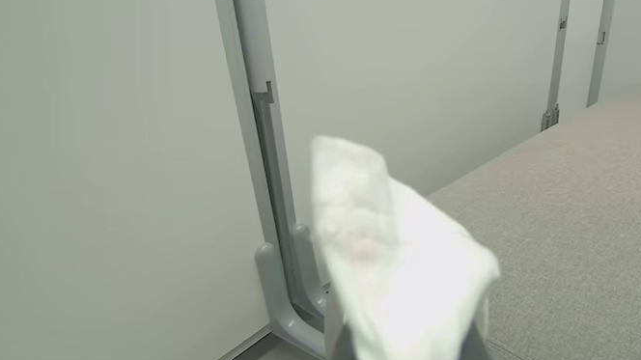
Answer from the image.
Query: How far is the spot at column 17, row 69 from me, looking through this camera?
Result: 22.3 inches
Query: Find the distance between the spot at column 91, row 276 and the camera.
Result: 26.0 inches
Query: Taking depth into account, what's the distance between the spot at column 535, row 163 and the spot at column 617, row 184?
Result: 5.6 inches
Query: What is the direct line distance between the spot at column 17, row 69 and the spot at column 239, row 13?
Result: 11.2 inches
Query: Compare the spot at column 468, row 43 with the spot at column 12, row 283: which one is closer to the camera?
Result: the spot at column 12, row 283
